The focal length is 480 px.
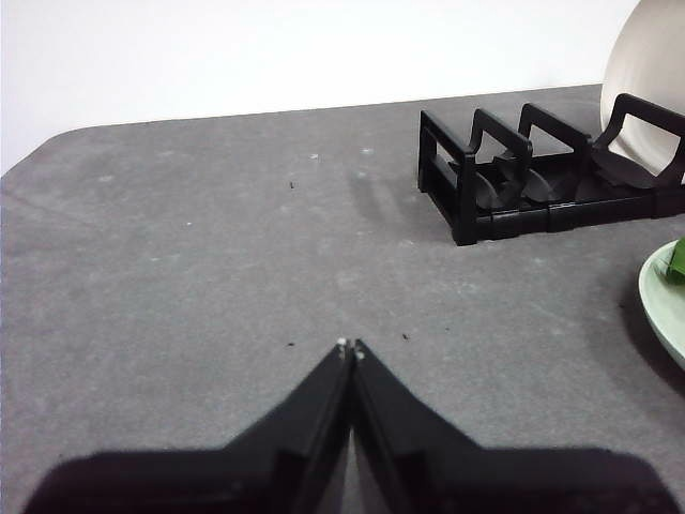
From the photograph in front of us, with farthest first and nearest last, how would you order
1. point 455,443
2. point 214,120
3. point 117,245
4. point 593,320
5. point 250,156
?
1. point 214,120
2. point 250,156
3. point 117,245
4. point 593,320
5. point 455,443

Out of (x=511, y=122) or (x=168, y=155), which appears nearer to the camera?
(x=168, y=155)

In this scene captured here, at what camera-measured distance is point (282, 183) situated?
507 millimetres

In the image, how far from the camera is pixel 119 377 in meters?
0.287

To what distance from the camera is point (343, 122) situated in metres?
0.669

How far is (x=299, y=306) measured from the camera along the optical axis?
33.5 cm

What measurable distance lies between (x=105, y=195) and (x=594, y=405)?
47.0 cm

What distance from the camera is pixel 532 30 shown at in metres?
0.723

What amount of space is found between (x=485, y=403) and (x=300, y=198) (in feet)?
0.927

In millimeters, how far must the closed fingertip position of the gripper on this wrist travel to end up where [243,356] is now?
180

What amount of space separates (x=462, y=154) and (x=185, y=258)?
231 mm

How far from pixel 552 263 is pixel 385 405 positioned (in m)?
0.310

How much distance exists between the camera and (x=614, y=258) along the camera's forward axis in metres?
0.368

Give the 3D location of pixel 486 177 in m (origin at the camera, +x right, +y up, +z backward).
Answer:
(0.128, 0.076, -0.459)

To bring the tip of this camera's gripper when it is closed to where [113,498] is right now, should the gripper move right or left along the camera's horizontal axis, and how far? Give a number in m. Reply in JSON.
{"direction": "left", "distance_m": 0.025}

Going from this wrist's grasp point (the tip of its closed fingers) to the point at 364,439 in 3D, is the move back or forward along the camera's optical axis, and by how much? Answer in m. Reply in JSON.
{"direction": "back", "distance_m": 0.032}

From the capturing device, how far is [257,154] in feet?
1.899

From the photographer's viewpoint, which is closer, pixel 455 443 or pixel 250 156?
pixel 455 443

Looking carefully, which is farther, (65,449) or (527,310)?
(527,310)

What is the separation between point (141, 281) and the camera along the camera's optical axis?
368 millimetres

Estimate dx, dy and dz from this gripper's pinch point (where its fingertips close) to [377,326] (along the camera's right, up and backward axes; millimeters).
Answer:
(18, -18, -183)

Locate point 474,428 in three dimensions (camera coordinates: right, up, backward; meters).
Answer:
(0.063, -0.087, -0.247)

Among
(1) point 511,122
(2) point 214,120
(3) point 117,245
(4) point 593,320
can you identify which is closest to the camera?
(4) point 593,320

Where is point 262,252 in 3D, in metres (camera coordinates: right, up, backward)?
(-0.071, 0.005, -0.396)

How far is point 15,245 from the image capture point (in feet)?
1.378

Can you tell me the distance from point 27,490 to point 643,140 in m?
0.553
